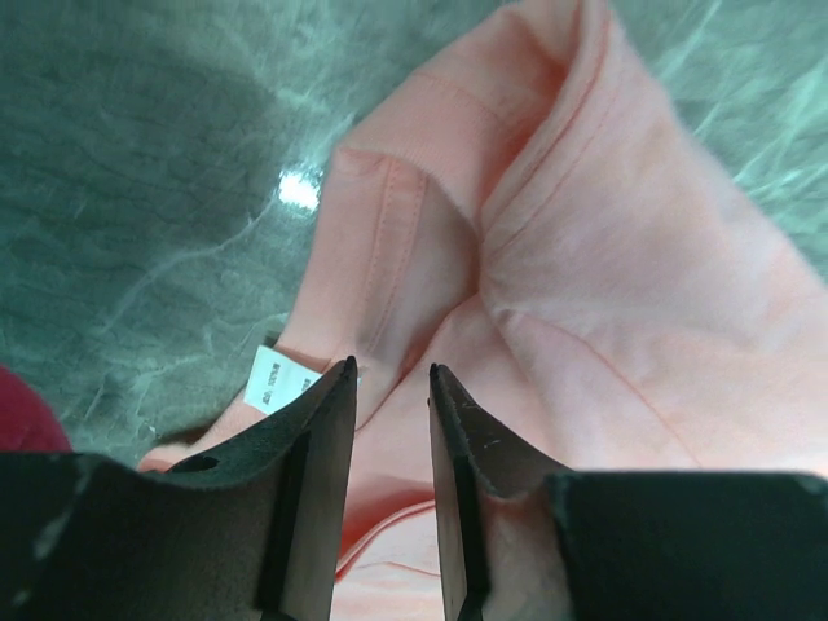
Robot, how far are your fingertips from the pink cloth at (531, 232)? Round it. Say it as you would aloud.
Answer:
two inches
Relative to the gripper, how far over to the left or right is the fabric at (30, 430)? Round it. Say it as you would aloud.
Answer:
left: two inches
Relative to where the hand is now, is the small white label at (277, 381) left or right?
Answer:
left
